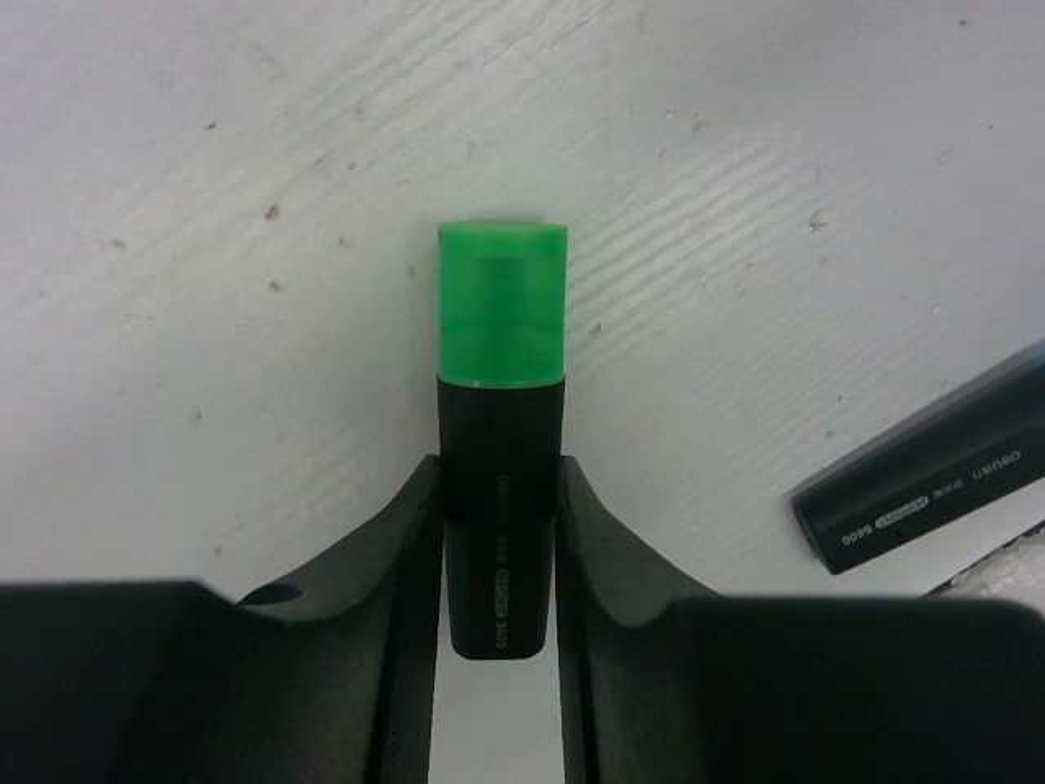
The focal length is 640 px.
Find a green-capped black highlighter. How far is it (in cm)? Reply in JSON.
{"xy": [502, 268], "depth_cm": 12.3}
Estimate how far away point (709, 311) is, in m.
0.151
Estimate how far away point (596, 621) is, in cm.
6.2
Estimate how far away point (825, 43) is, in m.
0.136
